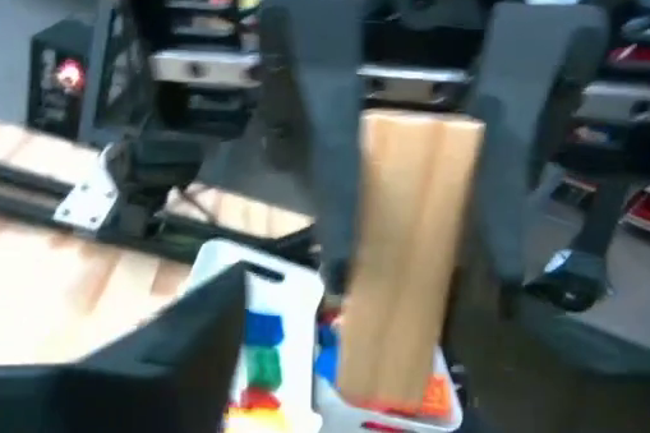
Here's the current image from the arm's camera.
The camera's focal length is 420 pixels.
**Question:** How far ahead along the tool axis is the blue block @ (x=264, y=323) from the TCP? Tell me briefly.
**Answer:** 29.7 cm.

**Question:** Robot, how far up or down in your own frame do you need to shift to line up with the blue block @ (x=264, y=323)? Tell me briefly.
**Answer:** Shift 22.0 cm down to line up.

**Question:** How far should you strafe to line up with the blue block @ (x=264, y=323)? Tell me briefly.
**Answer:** 5.5 cm to the left or so.

